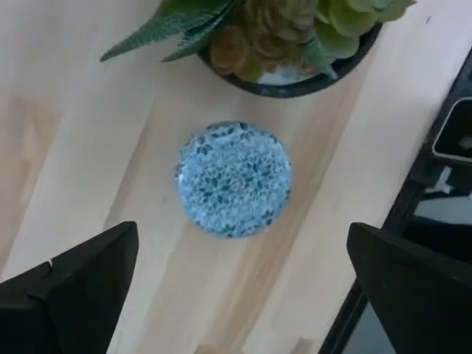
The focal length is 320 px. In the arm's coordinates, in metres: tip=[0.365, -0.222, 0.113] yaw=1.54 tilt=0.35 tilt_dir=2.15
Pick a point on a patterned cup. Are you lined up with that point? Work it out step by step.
Patterned cup: at (234, 177)
Spot straight below the gripper: (205, 202)
Error right in the picture ≈ 0.015 m
Error up in the picture ≈ 0.012 m
Picture right, in the arm's axes = (cos(yaw), sin(yaw)) = (cos(1.54), sin(1.54)) = (0.031, 1.000)
Picture up, in the arm's axes = (-sin(yaw), cos(yaw)) = (-1.000, 0.031)
Move = error right × picture right + error up × picture up = 0.015 × (0.031, 1.000) + 0.012 × (-1.000, 0.031) = (-0.012, 0.015) m
Target = tip + move = (0.365, -0.222) + (-0.012, 0.015) = (0.353, -0.207) m
Distance to move = √((-0.012)² + 0.015²) = 0.019 m
Lined up (within 0.02 m)? 0.019 < 0.02, so yes
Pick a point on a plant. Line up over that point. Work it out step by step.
Plant: at (286, 35)
Spot straight below the gripper: (205, 202)
Error right in the picture ≈ 0.023 m
Error up in the picture ≈ 0.073 m
Picture right, in the arm's axes = (cos(yaw), sin(yaw)) = (cos(1.54), sin(1.54)) = (0.031, 1.000)
Picture up, in the arm's axes = (-sin(yaw), cos(yaw)) = (-1.000, 0.031)
Move = error right × picture right + error up × picture up = 0.023 × (0.031, 1.000) + 0.073 × (-1.000, 0.031) = (-0.072, 0.025) m
Target = tip + move = (0.365, -0.222) + (-0.072, 0.025) = (0.293, -0.197) m
Distance to move = √((-0.072)² + 0.025²) = 0.076 m
Already lined up (within 0.02 m)? 0.076 ≥ 0.02, so no
